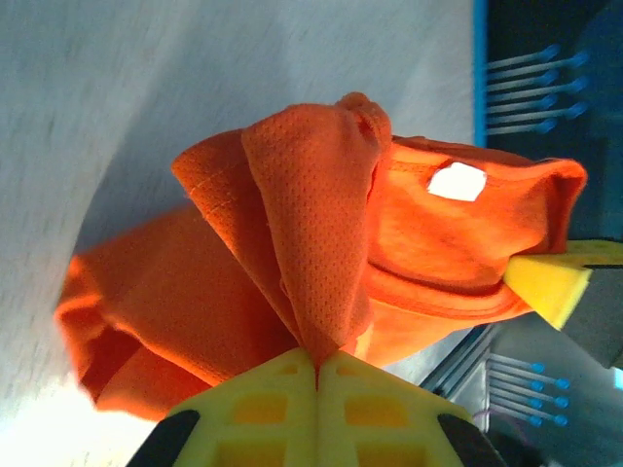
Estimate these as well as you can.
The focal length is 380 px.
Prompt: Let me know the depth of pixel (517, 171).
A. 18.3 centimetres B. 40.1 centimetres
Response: A. 18.3 centimetres

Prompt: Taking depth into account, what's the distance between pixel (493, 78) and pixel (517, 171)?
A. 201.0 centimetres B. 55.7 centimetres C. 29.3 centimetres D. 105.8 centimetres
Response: B. 55.7 centimetres

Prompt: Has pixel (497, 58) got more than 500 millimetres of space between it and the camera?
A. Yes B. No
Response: A. Yes

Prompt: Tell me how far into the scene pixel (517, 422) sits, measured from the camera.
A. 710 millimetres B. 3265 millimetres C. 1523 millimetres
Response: A. 710 millimetres

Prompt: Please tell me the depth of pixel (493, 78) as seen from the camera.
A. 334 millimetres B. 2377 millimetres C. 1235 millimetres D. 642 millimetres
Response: D. 642 millimetres

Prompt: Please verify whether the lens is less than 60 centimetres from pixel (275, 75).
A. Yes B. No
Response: A. Yes

